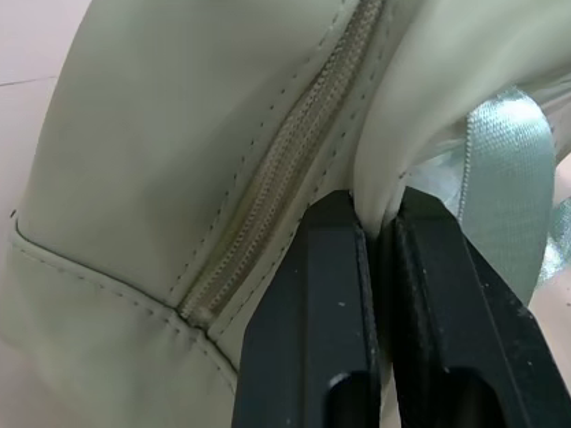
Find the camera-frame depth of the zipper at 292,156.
About 102 mm.
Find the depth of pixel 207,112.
About 102 mm.
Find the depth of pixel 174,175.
About 106 mm.
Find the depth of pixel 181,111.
About 103 mm.
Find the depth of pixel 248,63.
About 98 mm.
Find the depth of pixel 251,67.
About 98 mm.
